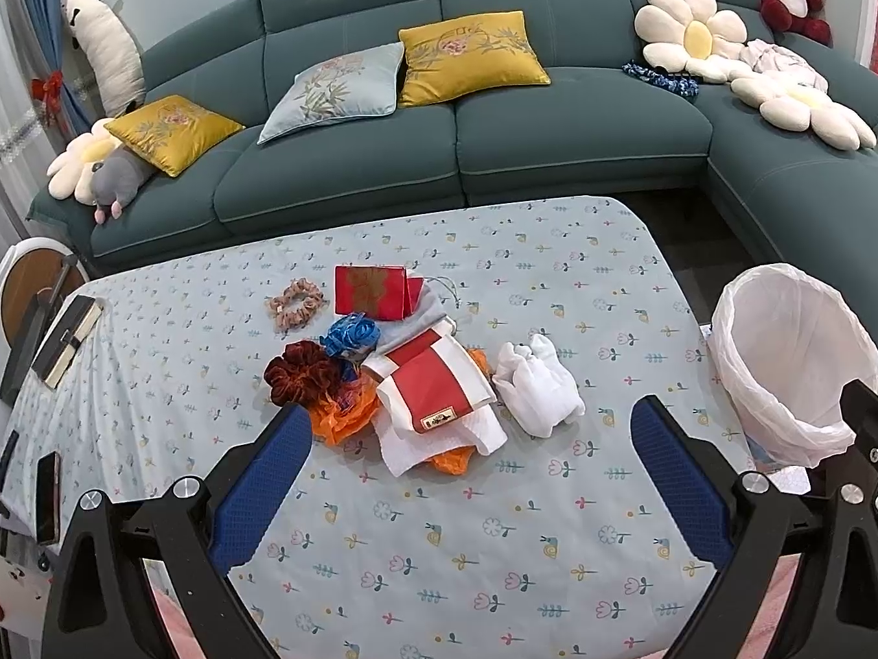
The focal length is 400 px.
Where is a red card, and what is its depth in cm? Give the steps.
Location: (378, 292)
Edges: (378, 320), (379, 266)
Apparent size = sqrt((379 - 378)^2 + (320 - 266)^2) = 54 px
Actual size: about 5.4 cm
Distance from the camera = focal length * actual size / apparent size = 400 * 5.4 / 54 = 40.0 cm
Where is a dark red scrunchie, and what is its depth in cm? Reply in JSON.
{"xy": [302, 374], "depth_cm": 39.2}
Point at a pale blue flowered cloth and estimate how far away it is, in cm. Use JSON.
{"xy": [543, 565], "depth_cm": 26.2}
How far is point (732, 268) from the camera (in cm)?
102.4
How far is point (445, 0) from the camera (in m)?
1.189
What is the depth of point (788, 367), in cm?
45.0
